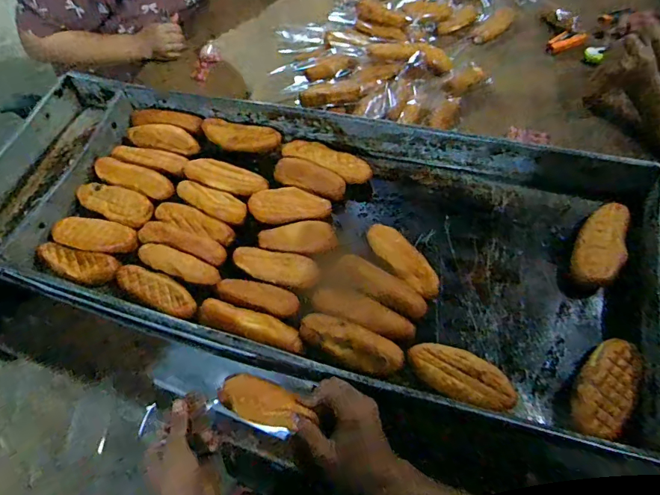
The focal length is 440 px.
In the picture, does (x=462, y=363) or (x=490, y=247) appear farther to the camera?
(x=490, y=247)

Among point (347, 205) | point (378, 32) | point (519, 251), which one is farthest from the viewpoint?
point (378, 32)

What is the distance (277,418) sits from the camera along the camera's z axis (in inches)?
18.62

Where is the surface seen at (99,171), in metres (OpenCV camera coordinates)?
(-0.375, -0.123, 0.701)

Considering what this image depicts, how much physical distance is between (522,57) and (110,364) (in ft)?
3.72

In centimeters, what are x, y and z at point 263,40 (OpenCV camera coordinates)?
(-16.4, -51.0, 107.1)

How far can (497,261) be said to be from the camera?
0.59 metres

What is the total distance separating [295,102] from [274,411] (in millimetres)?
677

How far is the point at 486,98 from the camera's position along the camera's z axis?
38.66 inches

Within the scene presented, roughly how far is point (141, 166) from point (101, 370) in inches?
13.36

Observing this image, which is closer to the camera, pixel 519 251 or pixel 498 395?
pixel 498 395

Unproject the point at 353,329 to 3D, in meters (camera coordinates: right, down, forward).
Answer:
(0.028, 0.100, 0.530)

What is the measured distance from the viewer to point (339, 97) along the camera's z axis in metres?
0.92

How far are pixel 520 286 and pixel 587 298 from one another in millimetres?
77

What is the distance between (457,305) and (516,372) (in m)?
0.10

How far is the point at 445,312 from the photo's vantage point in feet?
1.86

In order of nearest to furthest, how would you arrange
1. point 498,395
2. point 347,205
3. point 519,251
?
point 498,395 → point 519,251 → point 347,205

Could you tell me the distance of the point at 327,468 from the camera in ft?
1.42

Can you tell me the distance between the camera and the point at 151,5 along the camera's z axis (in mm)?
1036

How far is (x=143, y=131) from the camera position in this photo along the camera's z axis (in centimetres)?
73.4

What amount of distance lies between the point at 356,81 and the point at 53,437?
1359 millimetres

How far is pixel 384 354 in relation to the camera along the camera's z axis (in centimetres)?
51.7

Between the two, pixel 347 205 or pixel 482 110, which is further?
pixel 482 110
